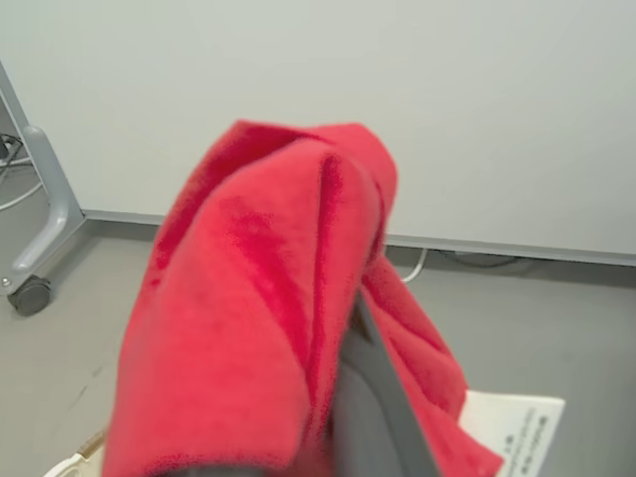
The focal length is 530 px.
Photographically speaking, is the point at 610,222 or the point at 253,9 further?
the point at 610,222

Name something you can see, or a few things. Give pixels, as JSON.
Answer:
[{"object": "jersey", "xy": [254, 312]}]

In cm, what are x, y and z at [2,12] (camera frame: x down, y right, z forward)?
(-31.2, -43.5, 69.9)

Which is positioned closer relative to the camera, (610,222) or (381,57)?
(381,57)

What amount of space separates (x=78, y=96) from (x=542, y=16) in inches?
24.62

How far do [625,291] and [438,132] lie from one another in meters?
0.371

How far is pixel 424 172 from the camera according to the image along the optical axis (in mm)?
699

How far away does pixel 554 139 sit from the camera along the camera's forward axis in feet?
2.051

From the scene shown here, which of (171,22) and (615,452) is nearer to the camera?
(615,452)

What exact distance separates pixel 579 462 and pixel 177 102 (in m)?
0.664

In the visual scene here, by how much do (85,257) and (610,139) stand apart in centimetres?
83.6

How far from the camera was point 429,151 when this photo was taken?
2.219 feet

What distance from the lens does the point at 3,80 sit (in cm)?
77.2

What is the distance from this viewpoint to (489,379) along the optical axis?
66.5cm

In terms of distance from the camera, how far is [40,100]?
0.784 metres

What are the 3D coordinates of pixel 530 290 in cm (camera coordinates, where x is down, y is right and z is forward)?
(7.6, 30.9, 77.7)

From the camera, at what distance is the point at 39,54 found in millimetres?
729

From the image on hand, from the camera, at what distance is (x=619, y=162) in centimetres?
62.3
